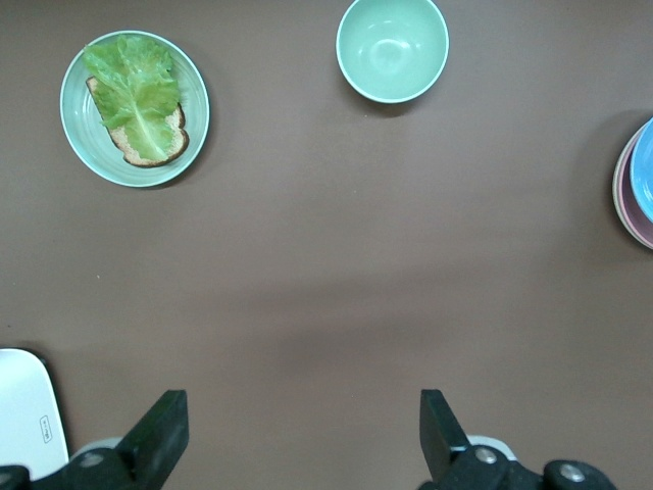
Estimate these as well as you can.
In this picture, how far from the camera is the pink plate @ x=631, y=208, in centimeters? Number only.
51
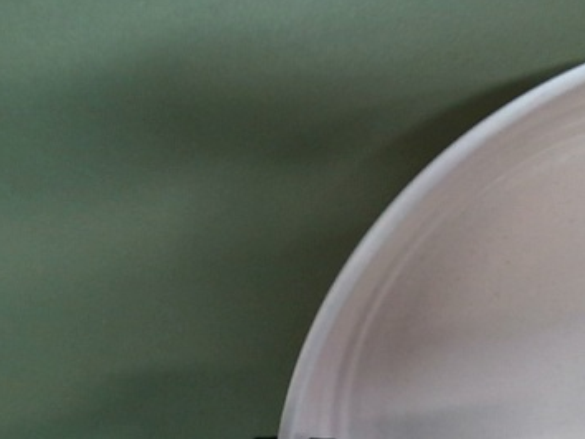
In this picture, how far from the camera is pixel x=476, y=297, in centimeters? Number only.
16
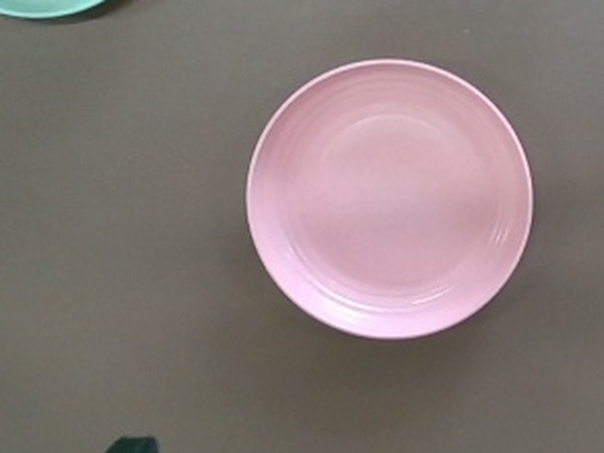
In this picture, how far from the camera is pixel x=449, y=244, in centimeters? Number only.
56
